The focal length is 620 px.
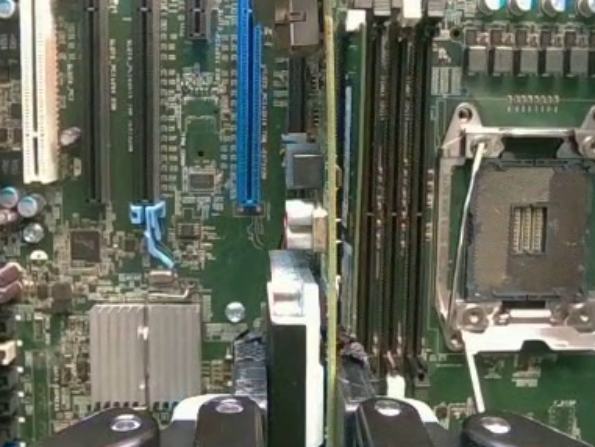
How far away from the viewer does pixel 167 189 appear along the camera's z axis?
0.248 metres

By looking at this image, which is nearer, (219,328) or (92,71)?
(92,71)

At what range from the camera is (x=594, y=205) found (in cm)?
26.1

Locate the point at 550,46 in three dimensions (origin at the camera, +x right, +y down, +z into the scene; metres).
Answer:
(0.102, -0.072, 0.248)

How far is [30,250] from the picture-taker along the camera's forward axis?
0.813 feet

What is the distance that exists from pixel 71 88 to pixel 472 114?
0.162 meters

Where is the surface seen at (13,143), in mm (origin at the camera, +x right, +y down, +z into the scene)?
(-114, -32, 240)

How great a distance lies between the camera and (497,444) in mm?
102

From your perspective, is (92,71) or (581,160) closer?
(92,71)

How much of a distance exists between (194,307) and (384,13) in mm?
138

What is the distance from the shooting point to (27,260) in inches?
9.77

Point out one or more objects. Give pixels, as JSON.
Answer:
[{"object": "gpu", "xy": [295, 336]}]

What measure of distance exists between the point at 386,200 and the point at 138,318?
11.1cm

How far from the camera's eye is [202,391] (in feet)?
0.864

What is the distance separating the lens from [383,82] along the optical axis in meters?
0.245

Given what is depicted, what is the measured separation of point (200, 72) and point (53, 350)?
0.130m

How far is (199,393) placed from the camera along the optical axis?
10.24 inches
